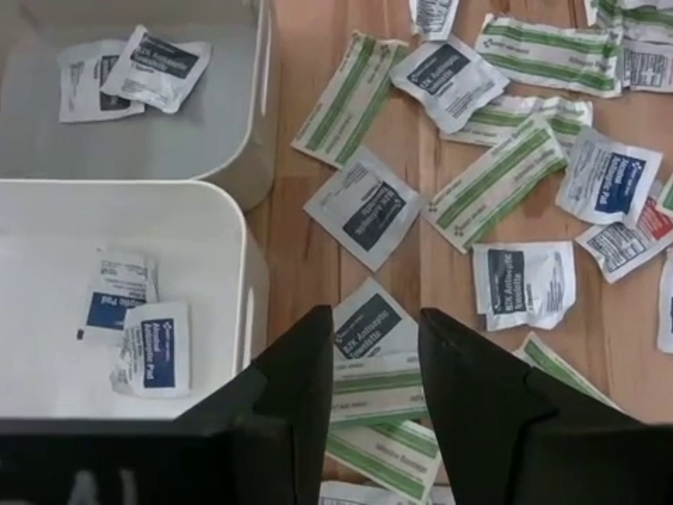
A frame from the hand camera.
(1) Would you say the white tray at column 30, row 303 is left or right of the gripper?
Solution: Left.
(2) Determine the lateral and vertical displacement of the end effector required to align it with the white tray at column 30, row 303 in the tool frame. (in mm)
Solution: Left by 189 mm, then down by 58 mm.
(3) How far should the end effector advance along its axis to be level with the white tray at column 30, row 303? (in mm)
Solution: 137 mm.
